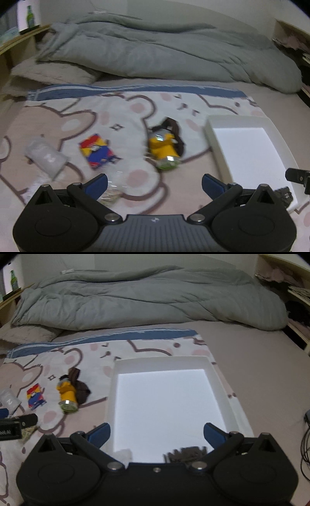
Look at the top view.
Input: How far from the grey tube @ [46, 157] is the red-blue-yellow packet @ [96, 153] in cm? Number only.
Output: 13.8
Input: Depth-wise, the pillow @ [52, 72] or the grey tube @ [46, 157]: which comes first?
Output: grey tube
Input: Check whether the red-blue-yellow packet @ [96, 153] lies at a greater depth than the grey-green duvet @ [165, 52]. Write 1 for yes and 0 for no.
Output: 0
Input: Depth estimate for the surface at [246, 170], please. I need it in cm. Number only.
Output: 32.0
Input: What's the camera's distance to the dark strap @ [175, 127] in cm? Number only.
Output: 31.1
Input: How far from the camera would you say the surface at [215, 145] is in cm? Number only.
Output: 33.0
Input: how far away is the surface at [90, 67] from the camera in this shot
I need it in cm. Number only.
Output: 51.9
